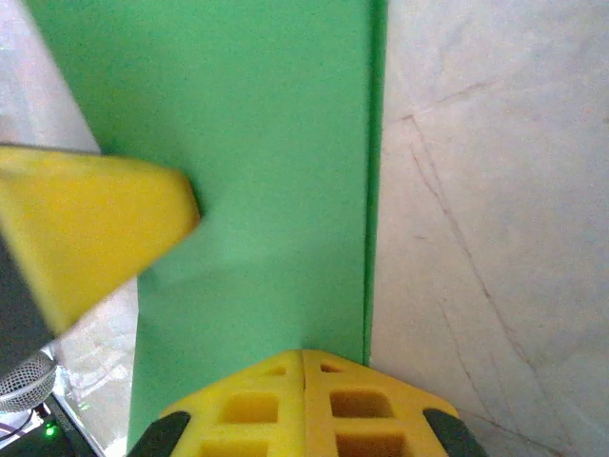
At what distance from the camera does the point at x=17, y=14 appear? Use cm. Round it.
The camera is 13 centimetres from the point at x=17, y=14.

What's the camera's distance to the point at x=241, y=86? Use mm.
The point at x=241, y=86 sits about 71 millimetres away.

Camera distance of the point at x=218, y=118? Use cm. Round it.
Looks like 8 centimetres.

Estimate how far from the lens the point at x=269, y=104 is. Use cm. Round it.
Depth: 7 centimetres.

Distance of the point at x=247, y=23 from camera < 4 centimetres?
no

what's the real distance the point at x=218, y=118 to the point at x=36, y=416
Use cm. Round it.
Around 47 centimetres.

